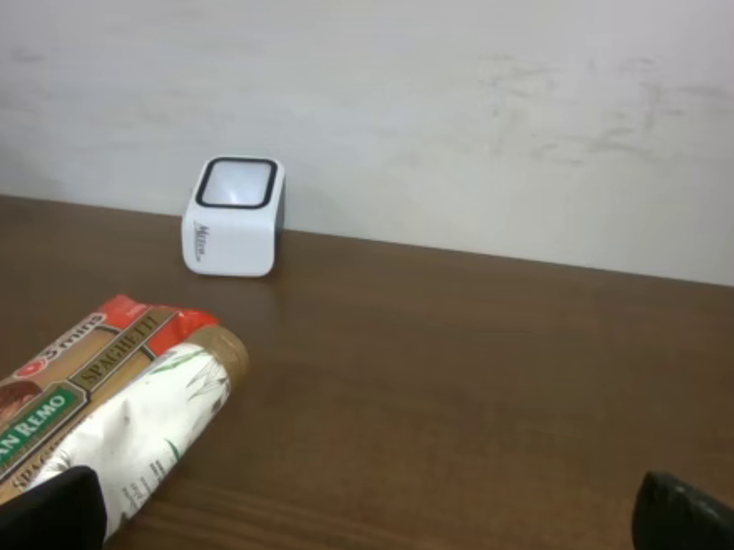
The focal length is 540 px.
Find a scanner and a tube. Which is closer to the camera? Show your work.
Scanner: pixel (234, 214), depth: about 52.2 cm
Tube: pixel (156, 420), depth: about 30.1 cm
Depths: 30.1 < 52.2
Answer: tube
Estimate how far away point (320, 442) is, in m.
0.348
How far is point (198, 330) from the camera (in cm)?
37.1
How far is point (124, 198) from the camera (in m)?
0.685
